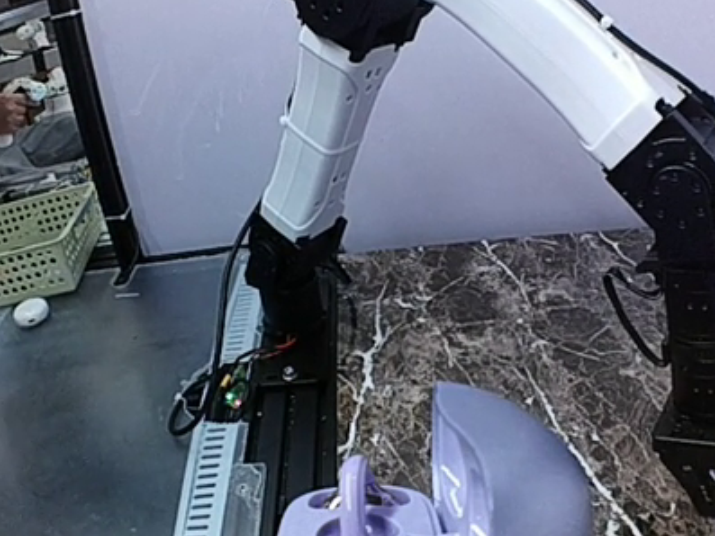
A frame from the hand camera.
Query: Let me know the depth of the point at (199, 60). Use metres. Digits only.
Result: 0.724
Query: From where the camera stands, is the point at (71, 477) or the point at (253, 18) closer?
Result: point at (71, 477)
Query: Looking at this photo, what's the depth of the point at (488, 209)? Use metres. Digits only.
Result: 0.815
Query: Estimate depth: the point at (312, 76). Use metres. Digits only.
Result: 0.440
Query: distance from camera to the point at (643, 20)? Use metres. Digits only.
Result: 0.705
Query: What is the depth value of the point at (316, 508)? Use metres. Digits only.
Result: 0.104
